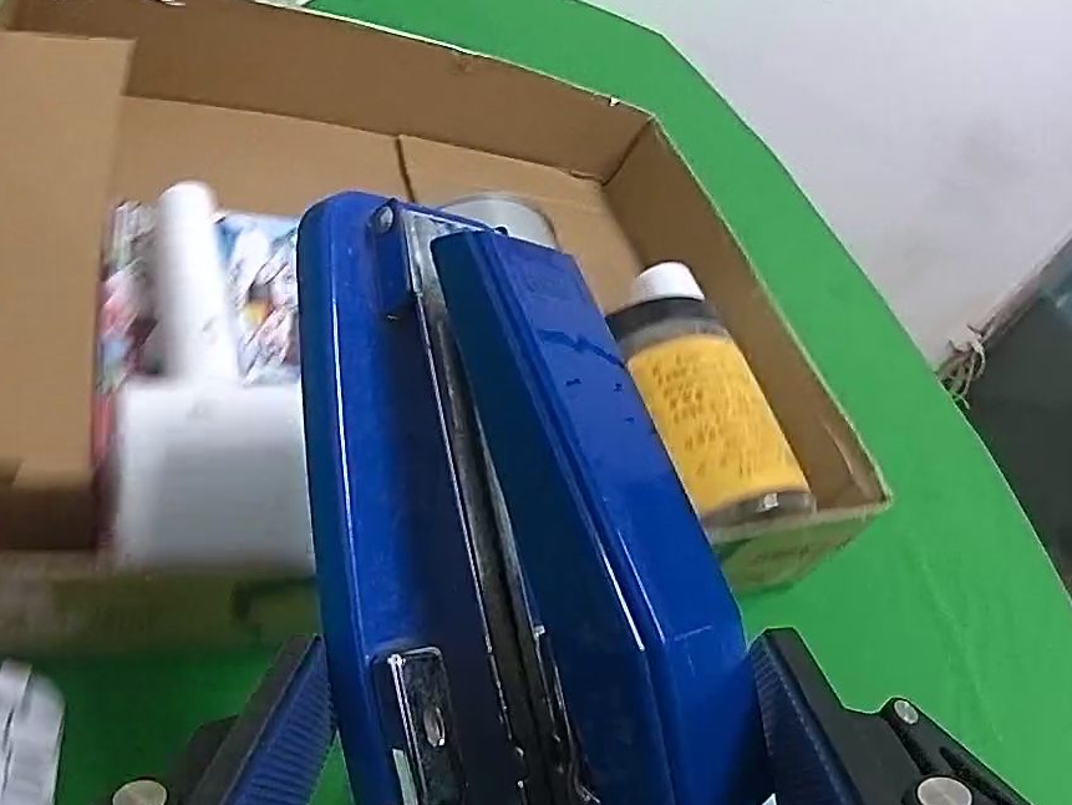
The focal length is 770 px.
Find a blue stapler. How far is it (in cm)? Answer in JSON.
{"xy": [560, 709], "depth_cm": 12.4}
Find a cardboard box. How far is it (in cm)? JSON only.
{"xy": [91, 91], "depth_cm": 28.7}
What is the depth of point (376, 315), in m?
0.153
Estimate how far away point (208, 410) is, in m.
0.199
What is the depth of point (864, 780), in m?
0.078
